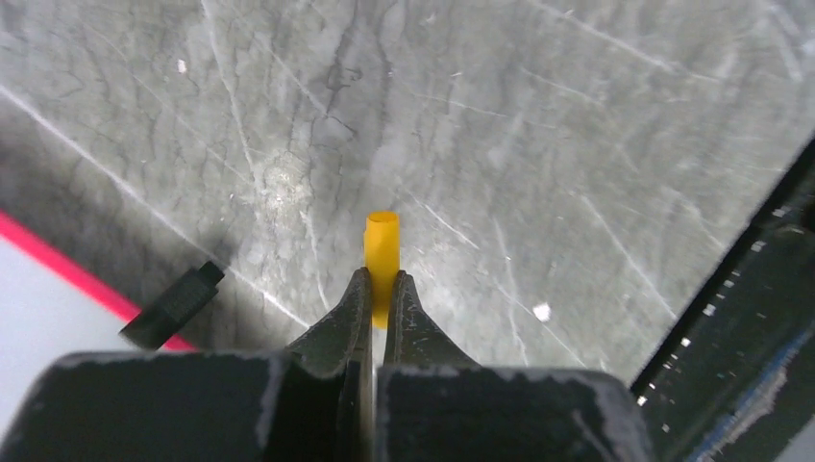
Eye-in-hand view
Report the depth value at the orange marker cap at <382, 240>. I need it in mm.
Close to 135 mm.
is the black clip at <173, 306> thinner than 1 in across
Yes.
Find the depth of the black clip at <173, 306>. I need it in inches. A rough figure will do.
Approximately 6 in.
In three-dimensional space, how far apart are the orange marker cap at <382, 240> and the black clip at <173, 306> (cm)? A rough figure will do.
Roughly 8 cm in a straight line.
